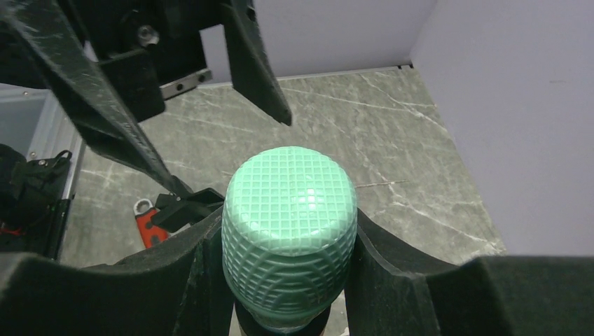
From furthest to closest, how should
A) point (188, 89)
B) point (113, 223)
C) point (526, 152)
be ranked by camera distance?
point (113, 223) → point (526, 152) → point (188, 89)

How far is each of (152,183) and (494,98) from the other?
0.603 metres

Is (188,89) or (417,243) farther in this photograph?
(417,243)

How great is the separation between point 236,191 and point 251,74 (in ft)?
0.540

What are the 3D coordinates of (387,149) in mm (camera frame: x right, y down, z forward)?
(163, -33, 588)

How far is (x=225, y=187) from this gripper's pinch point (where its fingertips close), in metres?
0.408

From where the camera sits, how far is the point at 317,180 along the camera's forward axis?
8.3cm

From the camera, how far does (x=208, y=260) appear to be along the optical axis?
0.291 ft

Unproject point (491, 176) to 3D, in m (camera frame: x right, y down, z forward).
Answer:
(0.325, 0.016, 0.520)

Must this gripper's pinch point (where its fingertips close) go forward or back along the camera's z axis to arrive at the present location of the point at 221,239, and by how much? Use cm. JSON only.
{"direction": "back", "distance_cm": 4.9}

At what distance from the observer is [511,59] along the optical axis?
46.1cm

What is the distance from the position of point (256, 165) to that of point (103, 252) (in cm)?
50.6

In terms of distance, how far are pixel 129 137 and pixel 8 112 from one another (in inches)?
26.05

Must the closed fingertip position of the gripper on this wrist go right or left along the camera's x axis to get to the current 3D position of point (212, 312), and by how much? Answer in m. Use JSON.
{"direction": "left", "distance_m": 0.022}

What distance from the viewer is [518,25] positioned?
44.2cm

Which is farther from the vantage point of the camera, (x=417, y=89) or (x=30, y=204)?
(x=417, y=89)

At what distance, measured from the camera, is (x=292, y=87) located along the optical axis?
663 mm

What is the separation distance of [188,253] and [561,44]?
1.659ft

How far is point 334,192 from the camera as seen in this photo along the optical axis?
0.268 feet

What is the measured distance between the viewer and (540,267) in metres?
0.033

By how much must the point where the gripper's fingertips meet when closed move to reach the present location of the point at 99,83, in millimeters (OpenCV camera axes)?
(-104, -63, 12)

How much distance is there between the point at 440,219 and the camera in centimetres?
52.0

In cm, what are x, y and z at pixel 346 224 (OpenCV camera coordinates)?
(1.1, 1.5, 8.0)

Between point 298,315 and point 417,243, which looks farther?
point 417,243

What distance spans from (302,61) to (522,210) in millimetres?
510

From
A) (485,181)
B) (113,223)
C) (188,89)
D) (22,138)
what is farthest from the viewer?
(22,138)

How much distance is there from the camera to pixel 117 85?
19.8 cm
